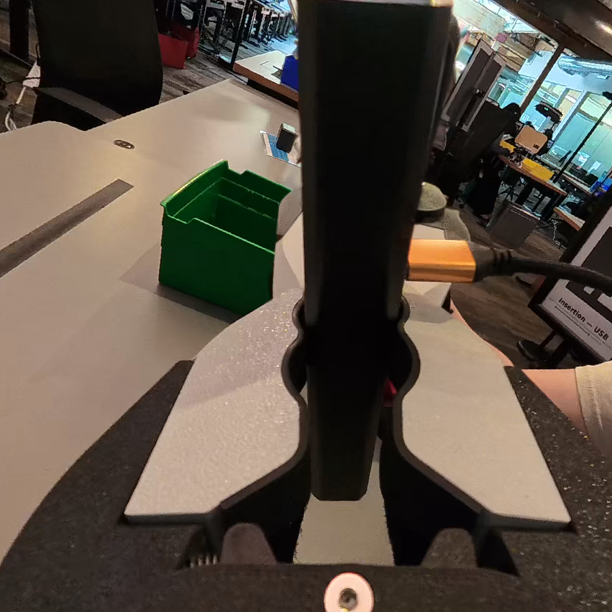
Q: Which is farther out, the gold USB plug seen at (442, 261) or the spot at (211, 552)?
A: Out of the gold USB plug seen at (442, 261) and the spot at (211, 552), the one further from the camera is the gold USB plug seen at (442, 261).
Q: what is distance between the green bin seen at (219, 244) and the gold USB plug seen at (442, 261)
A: The real-world distance between the green bin seen at (219, 244) and the gold USB plug seen at (442, 261) is approximately 36.0 cm.
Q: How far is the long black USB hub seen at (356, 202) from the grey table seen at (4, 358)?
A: The real-world distance between the long black USB hub seen at (356, 202) and the grey table seen at (4, 358) is approximately 37.5 cm.
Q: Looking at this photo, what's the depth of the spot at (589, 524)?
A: The spot at (589, 524) is at a depth of 5.6 cm.
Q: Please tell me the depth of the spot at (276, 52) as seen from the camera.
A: The camera sees the spot at (276, 52) at a depth of 262.3 cm.
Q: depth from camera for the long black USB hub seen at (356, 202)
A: The long black USB hub seen at (356, 202) has a depth from the camera of 7.6 cm.
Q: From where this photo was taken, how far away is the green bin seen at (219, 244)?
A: From the lens, the green bin seen at (219, 244) is about 43.9 cm away.
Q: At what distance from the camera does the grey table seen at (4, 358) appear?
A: Looking through the camera, the grey table seen at (4, 358) is about 35.2 cm away.
